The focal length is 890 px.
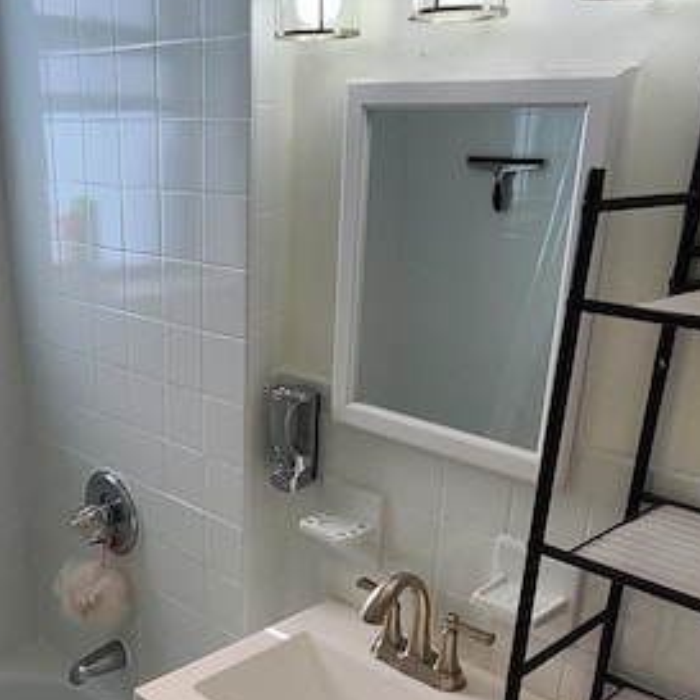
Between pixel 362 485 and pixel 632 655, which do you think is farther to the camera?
pixel 362 485

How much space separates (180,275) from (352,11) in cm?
51

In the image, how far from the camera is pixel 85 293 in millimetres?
1763

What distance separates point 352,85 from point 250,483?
2.15 feet

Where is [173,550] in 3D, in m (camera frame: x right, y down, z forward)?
(-0.35, 0.40, 1.70)

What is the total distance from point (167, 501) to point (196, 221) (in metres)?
0.55

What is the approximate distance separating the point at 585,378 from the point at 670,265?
0.56ft

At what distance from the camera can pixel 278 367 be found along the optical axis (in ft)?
4.98

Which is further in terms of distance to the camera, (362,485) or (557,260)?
(362,485)

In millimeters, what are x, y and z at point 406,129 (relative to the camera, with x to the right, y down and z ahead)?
(71, -295, 1294)

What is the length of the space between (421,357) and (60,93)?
2.98 ft

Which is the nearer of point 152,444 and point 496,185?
point 496,185

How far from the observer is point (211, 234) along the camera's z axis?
58.0 inches

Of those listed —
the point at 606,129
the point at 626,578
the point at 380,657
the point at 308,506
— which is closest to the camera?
the point at 626,578

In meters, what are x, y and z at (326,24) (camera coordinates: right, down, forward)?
(-0.04, -0.41, 1.22)

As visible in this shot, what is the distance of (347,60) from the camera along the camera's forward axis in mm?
1347

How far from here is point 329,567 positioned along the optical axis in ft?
5.01

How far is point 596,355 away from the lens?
1176 millimetres

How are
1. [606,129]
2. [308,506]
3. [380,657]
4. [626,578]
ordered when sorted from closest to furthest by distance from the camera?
1. [626,578]
2. [606,129]
3. [380,657]
4. [308,506]

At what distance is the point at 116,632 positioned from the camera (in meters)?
1.90

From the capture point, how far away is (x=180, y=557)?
1.69 metres

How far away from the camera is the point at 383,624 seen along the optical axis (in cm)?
128

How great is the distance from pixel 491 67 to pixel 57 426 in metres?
1.23
